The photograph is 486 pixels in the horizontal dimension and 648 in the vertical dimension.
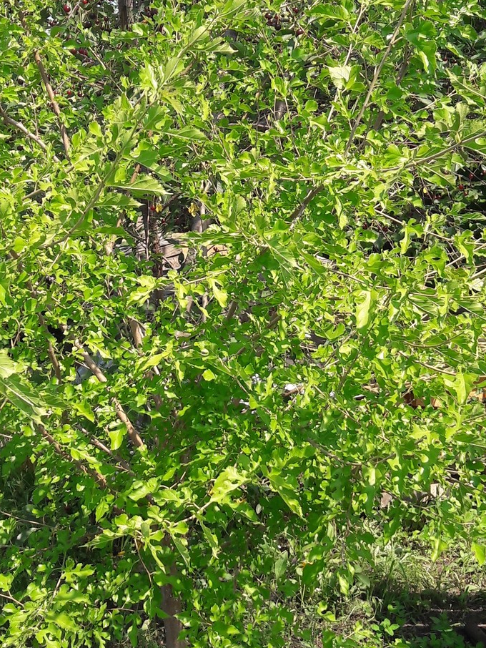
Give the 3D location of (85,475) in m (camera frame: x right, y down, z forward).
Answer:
(-0.35, 0.34, 2.42)

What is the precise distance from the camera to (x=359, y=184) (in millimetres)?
2206

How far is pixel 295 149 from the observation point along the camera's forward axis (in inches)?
103

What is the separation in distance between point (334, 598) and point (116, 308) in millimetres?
2210

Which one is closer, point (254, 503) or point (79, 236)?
point (79, 236)

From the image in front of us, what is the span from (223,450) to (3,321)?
0.56 meters

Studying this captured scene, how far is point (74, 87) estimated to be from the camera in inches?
133

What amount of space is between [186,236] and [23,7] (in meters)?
0.99

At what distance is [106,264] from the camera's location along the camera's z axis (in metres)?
2.44

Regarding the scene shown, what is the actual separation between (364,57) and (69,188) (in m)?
1.03

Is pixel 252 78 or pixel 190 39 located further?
pixel 252 78

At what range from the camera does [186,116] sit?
7.58ft

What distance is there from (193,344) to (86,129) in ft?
2.82

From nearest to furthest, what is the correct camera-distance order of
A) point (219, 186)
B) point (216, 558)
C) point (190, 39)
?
1. point (190, 39)
2. point (216, 558)
3. point (219, 186)

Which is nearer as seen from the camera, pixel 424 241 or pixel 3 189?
pixel 3 189

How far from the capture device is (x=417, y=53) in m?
2.48

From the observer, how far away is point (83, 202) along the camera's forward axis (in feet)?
6.71

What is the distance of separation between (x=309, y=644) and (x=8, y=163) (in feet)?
5.94

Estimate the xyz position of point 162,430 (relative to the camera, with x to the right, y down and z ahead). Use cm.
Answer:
(-20, 26, 265)

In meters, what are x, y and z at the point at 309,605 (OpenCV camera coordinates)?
(0.20, 0.84, 3.22)

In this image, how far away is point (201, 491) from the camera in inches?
95.7

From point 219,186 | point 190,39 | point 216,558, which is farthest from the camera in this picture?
point 219,186

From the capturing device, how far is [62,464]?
8.21 feet
